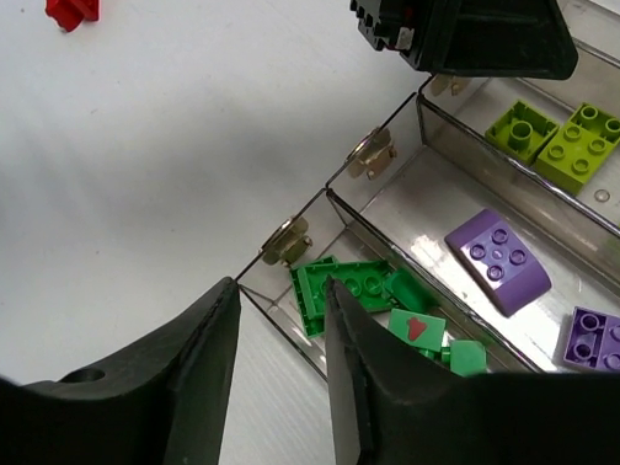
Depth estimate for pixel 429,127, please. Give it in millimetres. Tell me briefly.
Looking through the camera, pixel 429,127 is about 312 millimetres away.
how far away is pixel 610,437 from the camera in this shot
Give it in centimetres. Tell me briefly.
The z-distance from the camera to pixel 610,437 is 3.1 centimetres.
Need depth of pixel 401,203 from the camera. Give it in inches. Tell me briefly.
Seen from the camera, pixel 401,203 lies at a depth of 13.4 inches.
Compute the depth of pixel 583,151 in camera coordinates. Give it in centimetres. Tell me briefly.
Looking through the camera, pixel 583,151 is about 29.5 centimetres away.
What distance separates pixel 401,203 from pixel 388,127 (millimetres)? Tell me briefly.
A string stretched from pixel 401,203 to pixel 388,127 would measure 64 millimetres.
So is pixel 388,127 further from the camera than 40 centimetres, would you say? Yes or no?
No
